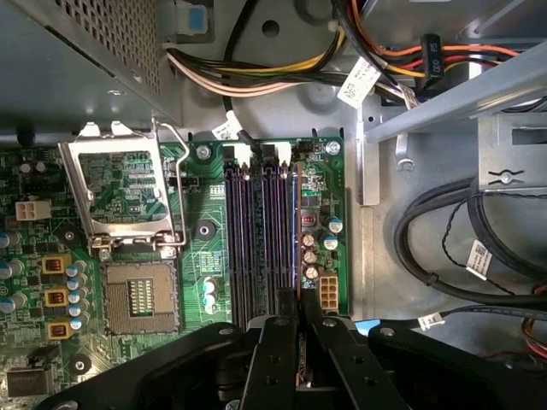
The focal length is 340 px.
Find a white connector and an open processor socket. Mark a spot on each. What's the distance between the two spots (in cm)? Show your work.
White connector: at (329, 295), depth ≈ 18.5 cm
Open processor socket: at (138, 299), depth ≈ 19.0 cm
Offset across the image ≈ 10.7 cm
Depth offset = 19.0 - 18.5 = 0.5 cm
Total distance = √(offset across the image² + depth offset²) = √(10.7² + 0.5²) = 10.7 cm
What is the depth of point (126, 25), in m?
0.117
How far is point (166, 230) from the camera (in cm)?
18.3
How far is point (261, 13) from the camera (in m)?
0.192
